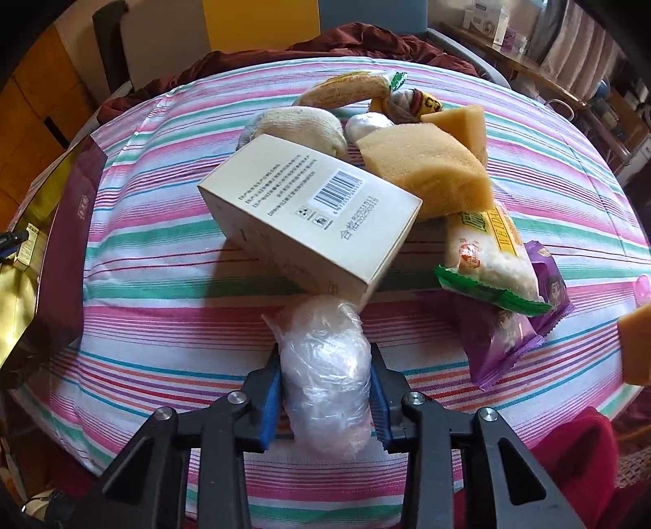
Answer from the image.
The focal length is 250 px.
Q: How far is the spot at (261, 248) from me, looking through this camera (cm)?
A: Approximately 12.4 centimetres.
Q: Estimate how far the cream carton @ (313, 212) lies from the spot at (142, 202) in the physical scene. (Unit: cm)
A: About 18.1 centimetres, straight-line.
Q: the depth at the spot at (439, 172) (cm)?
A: 9.7 centimetres or so.
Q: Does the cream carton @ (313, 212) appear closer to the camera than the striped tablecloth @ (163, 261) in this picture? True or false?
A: true
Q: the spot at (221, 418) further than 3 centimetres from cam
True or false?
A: true
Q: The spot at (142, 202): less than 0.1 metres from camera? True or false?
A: false
